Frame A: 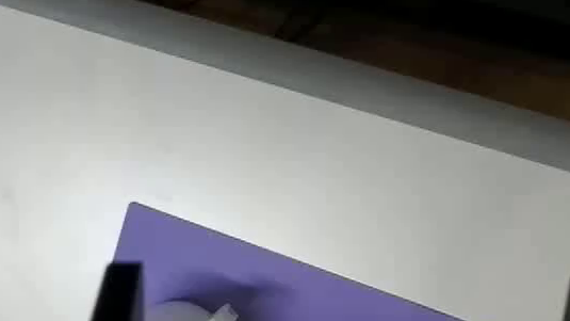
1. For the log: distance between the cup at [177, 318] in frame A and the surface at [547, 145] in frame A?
0.305 m.
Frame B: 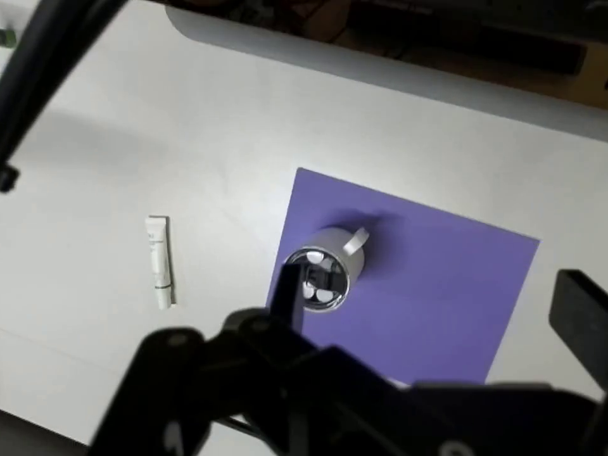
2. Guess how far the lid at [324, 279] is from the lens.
0.554 m.
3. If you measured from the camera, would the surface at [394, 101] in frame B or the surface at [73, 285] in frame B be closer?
The surface at [394, 101] in frame B.
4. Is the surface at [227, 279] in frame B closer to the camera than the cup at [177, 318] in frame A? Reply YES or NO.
NO.
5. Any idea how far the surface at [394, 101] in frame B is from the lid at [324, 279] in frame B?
0.237 m.
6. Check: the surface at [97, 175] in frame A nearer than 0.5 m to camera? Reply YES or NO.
NO.
